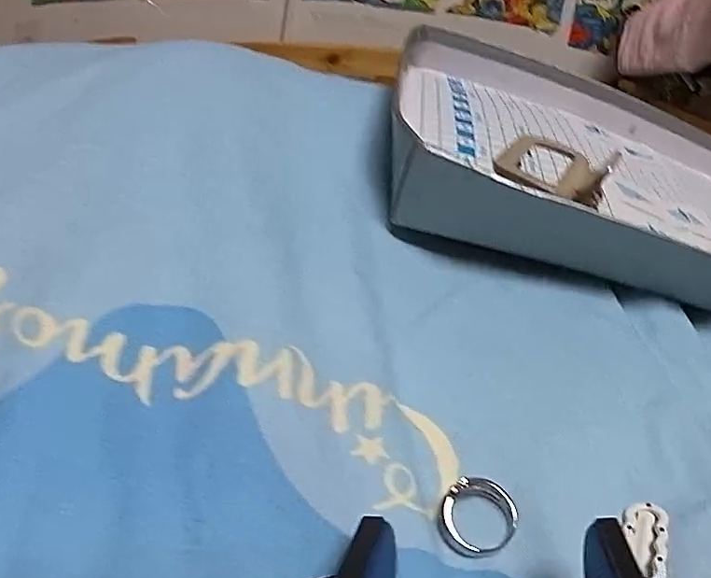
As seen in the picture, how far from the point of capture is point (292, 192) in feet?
0.776

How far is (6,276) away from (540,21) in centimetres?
115.6

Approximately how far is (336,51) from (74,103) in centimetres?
88.8

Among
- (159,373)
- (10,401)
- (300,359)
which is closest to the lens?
(10,401)

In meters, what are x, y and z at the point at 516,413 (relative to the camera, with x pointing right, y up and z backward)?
(0.050, -0.039, -0.172)

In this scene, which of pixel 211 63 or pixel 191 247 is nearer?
pixel 191 247

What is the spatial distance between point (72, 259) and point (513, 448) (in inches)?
5.79

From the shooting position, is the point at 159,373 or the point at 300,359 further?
the point at 300,359

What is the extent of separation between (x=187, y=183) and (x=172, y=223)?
2.6 cm

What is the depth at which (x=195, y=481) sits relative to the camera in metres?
0.123

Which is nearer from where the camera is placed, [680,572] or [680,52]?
[680,572]

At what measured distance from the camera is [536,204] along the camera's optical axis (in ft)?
0.712

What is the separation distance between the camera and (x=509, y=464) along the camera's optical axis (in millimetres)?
154

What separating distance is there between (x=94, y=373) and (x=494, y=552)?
4.43 inches

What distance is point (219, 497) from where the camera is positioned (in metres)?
0.121

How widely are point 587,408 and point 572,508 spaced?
0.146ft

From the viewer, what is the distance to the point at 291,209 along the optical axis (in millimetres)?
227

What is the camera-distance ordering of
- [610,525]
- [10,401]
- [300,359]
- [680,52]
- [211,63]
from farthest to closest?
[680,52], [211,63], [300,359], [10,401], [610,525]

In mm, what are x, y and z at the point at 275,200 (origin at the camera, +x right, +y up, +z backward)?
(-33, 36, -228)

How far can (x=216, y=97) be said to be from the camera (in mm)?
273

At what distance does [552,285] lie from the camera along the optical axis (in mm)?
237

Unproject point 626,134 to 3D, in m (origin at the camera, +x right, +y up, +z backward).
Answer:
(0.218, 0.138, -0.435)

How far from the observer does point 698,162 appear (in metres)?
0.439
